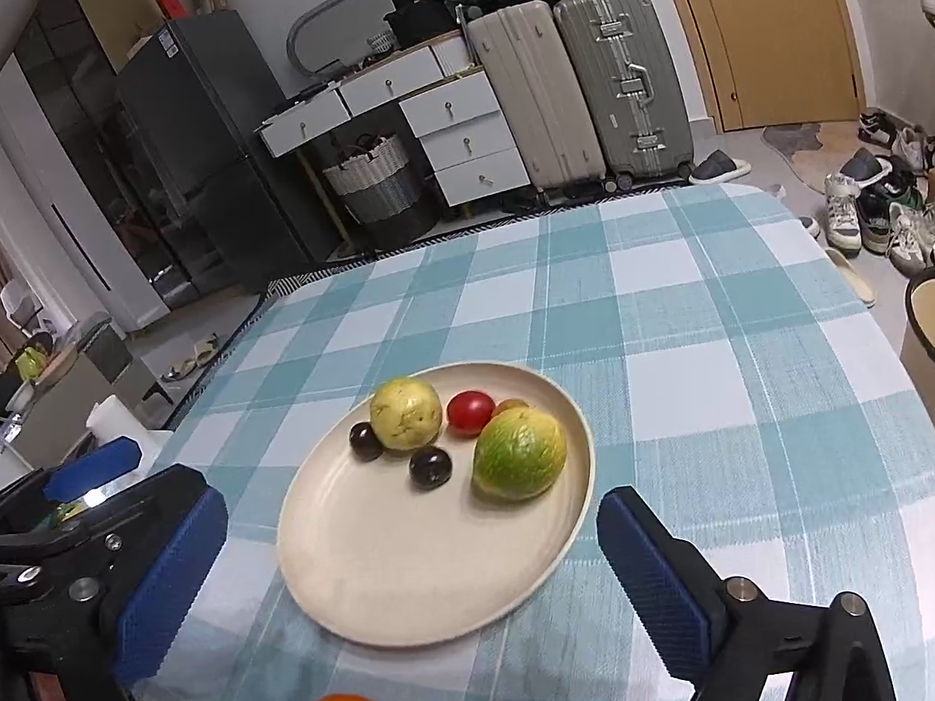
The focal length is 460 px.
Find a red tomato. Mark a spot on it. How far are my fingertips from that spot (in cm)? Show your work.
Where the fingertips would meet: pixel (416, 493), depth: about 12.9 cm
Red tomato: pixel (467, 410), depth: about 28.5 cm
Ahead = object depth - fingertip depth = 28.5 - 12.9 = 15.6 cm
Right of the fingertips: about 3.3 cm
Down from the fingertips: about -0.9 cm
Straight-line distance = sqrt(ahead^2 + right^2 + down^2) = sqrt(15.6^2 + 3.3^2 + (-0.9)^2) = 16.0 cm
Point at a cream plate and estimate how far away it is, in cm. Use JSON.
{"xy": [388, 562], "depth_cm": 24.9}
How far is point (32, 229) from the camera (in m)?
2.46
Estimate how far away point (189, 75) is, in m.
1.55
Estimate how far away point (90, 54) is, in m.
1.62
